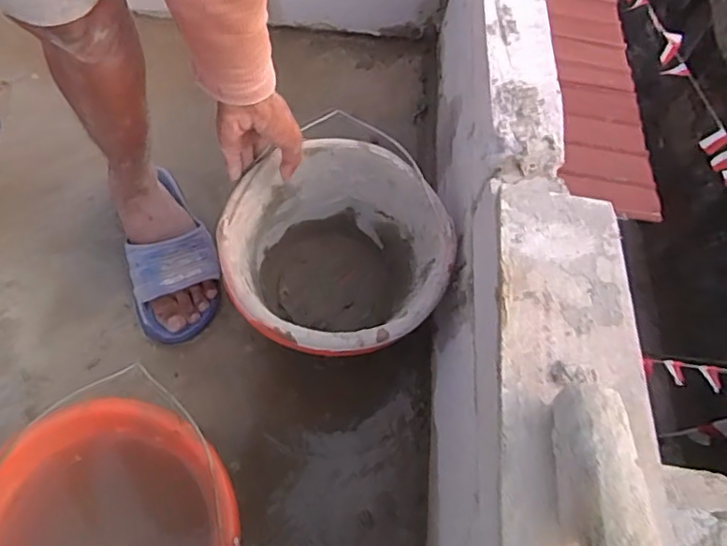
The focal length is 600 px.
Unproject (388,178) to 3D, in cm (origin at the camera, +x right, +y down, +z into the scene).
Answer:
(2.8, -11.0, 69.7)

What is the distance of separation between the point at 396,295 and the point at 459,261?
142 mm

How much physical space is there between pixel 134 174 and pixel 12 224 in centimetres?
24.3

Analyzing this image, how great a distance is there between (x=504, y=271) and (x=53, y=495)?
45.9 cm

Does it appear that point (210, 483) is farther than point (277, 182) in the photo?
No

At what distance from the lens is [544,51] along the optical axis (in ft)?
2.131

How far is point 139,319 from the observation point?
29.66 inches

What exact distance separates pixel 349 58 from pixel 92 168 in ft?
1.471

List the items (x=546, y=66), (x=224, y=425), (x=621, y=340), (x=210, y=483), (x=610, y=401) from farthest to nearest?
(x=224, y=425) → (x=546, y=66) → (x=210, y=483) → (x=621, y=340) → (x=610, y=401)

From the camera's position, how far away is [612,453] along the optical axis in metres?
0.374

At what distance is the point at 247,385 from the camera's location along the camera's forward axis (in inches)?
29.20

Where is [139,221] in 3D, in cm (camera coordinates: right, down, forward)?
(-28.3, -6.5, 73.7)

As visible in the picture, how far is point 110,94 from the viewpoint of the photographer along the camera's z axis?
0.537m

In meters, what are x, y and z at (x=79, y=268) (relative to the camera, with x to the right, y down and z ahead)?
(-0.380, -0.006, 0.775)

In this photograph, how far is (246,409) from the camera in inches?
28.63

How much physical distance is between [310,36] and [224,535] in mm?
760

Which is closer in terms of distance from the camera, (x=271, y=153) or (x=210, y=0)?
(x=210, y=0)

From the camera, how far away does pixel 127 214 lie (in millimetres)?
735

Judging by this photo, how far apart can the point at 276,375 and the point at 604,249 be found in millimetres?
411

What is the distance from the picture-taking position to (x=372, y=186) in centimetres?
70.8

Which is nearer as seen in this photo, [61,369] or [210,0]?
[210,0]

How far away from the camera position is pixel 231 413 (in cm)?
72.2

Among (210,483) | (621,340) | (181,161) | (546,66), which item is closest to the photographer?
(621,340)
